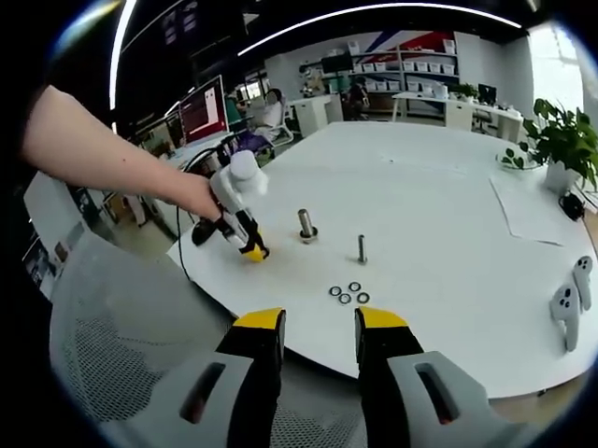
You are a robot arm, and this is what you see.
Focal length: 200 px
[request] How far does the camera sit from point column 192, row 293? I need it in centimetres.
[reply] Point column 192, row 293 sits about 35 centimetres away.
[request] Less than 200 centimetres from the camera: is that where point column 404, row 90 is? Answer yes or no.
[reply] No
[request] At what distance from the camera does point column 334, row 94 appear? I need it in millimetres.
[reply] Roughly 3618 millimetres.
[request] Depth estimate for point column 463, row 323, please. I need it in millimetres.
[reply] Looks like 189 millimetres.
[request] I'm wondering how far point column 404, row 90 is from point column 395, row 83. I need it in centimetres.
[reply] Roughly 28 centimetres.
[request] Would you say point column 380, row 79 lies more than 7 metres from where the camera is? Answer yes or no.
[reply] No
